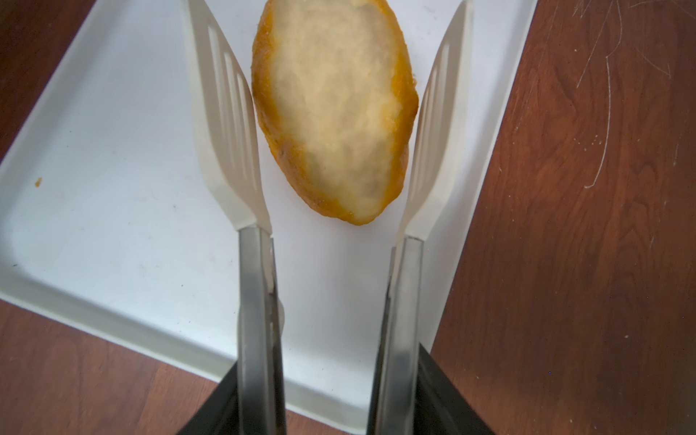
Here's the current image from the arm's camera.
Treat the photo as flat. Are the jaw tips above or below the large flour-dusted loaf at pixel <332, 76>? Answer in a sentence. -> In the photo, the jaw tips are below the large flour-dusted loaf at pixel <332, 76>.
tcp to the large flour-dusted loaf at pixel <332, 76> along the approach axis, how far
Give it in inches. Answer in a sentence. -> Looking down the gripper's axis, the fingertips are behind the large flour-dusted loaf at pixel <332, 76> by 2.2 in.
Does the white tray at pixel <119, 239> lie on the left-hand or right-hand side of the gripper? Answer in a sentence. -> In this image, the white tray at pixel <119, 239> sits on the gripper's left.
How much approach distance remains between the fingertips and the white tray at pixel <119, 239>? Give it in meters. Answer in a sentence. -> The forward distance from the fingertips along the gripper's axis to the white tray at pixel <119, 239> is 0.059 m.
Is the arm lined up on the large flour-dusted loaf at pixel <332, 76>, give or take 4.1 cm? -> no
